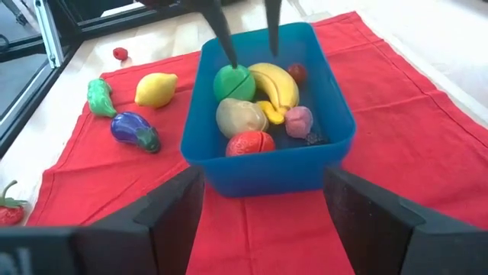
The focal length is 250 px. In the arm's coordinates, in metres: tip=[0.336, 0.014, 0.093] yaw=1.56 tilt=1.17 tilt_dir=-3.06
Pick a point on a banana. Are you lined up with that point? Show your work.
Banana: pixel (278, 84)
Spot straight below the gripper: (287, 259)
Offset right in the picture ≈ 0.014 m, after correcting for the viewing angle (in raw pixels, the point is left of the landing spot)
Offset up in the picture ≈ 0.167 m
Picture right, in the arm's axes = (cos(yaw), sin(yaw)) = (cos(1.56), sin(1.56)) = (0.011, 1.000)
Picture up, in the arm's axes = (-sin(yaw), cos(yaw)) = (-1.000, 0.011)
Move = offset right × picture right + offset up × picture up = 0.014 × (0.011, 1.000) + 0.167 × (-1.000, 0.011) = (-0.167, 0.016) m
New position = tip + move = (0.336, 0.014) + (-0.167, 0.016) = (0.169, 0.030) m
Length of the move = √((-0.167)² + 0.016²) = 0.168 m
Lined up (within 0.02 m)? 0.168 ≥ 0.02, so no
